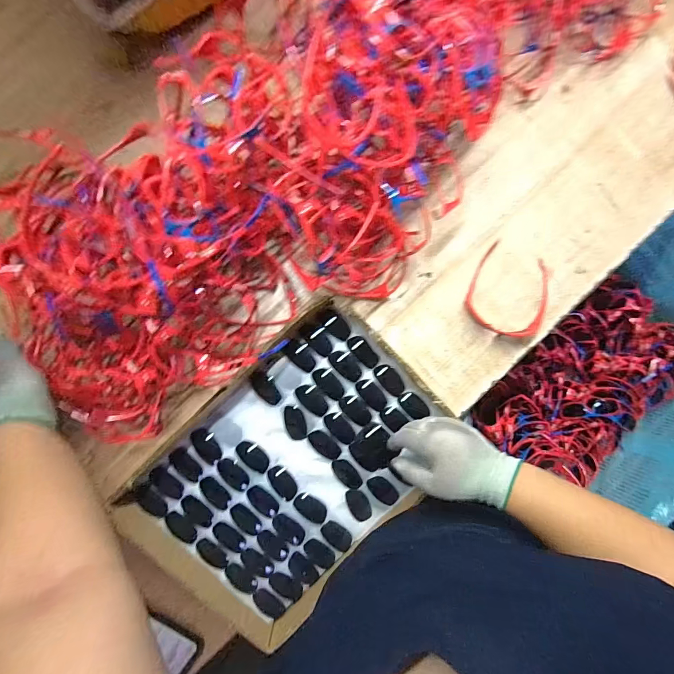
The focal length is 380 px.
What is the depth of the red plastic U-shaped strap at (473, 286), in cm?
59.9
